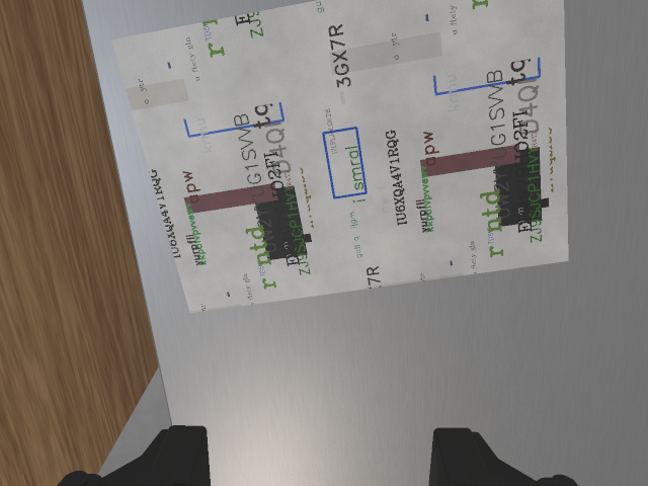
closest to lens, pixel (84, 267) or pixel (543, 391) ... Pixel (543, 391).
range to pixel (188, 69) ... 37.4 centimetres.
depth reading for pixel (134, 174) ... 40.3 centimetres.
pixel (415, 108) depth estimate ... 37.8 centimetres.
pixel (517, 273) range from camera ... 41.8 centimetres.
3D distance between pixel (415, 108) and pixel (84, 267) ... 82.9 centimetres.
range to pixel (561, 241) ... 40.8 centimetres.
direct distance pixel (543, 391)–pixel (517, 273) ... 11.1 centimetres.
